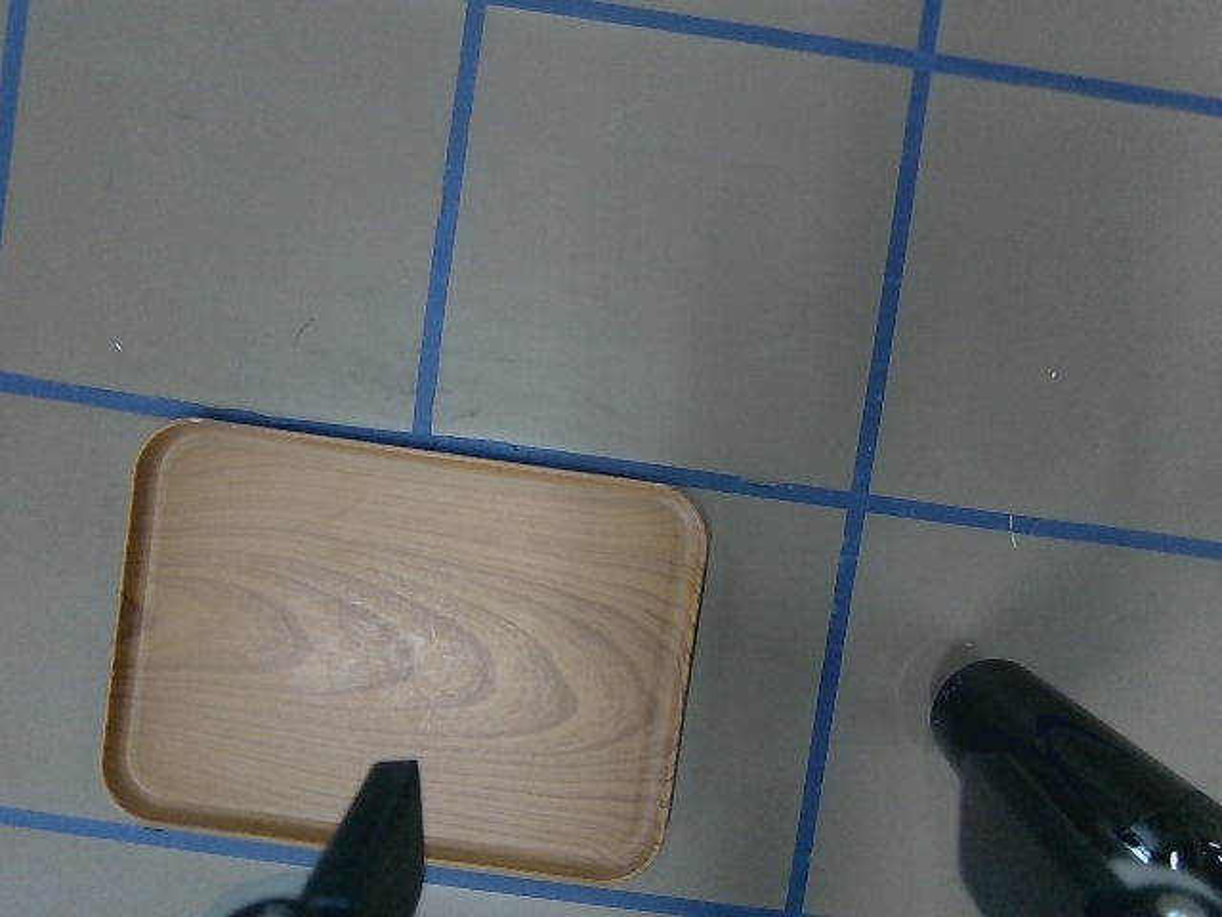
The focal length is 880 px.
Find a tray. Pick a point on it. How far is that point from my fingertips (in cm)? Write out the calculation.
Where the fingertips would meet: at (684, 778), depth ≈ 16.0 cm
Tray: at (340, 606), depth ≈ 48.4 cm
Ahead = object depth − fingertip depth = 48.4 − 16.0 = 32.4 cm
Right of the fingertips ≈ -16.5 cm
Down from the fingertips ≈ 2.4 cm
Straight-line distance = √(ahead² + right² + down²) = √(32.4² + (-16.5)² + 2.4²) = 36.4 cm
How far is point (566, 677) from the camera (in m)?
0.488
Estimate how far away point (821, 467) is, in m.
0.487
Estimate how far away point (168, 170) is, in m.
0.475
